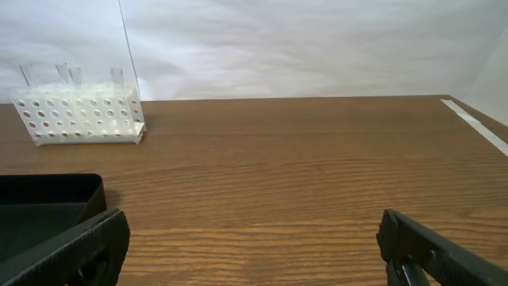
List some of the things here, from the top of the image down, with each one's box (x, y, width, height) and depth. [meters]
- clear test tube: [20, 64, 19, 23]; 0.571 m
- white test tube rack: [11, 64, 135, 82]; 0.422 m
- clear test tube: [111, 68, 13, 22]; 0.565 m
- black plastic bin: [0, 174, 106, 90]; 0.324 m

